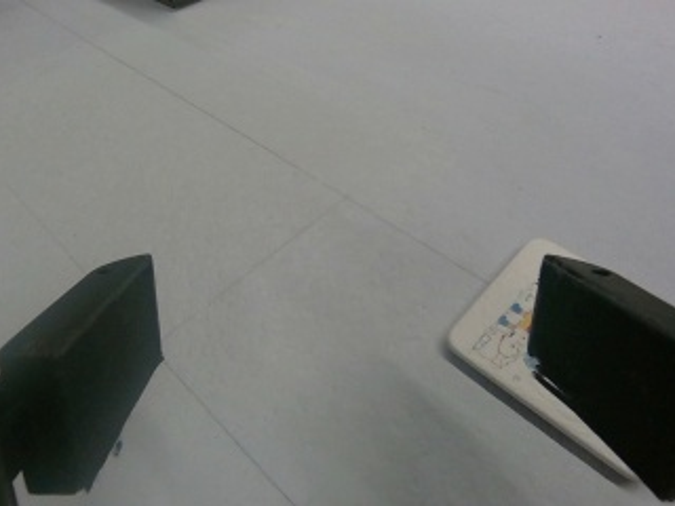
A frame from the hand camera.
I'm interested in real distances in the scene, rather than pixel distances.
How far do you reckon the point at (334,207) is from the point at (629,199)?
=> 4.6in
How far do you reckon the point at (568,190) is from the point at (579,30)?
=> 5.8in
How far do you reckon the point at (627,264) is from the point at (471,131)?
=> 3.4in
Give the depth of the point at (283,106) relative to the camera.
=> 8.9in
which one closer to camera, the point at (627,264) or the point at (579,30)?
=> the point at (627,264)
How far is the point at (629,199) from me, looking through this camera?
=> 7.4in
